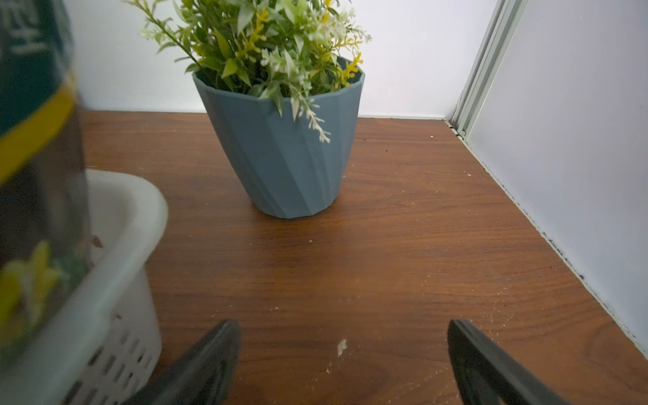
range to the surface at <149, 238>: 10cm
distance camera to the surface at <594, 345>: 18cm
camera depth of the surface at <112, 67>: 39cm
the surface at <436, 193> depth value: 30cm
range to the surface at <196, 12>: 15cm
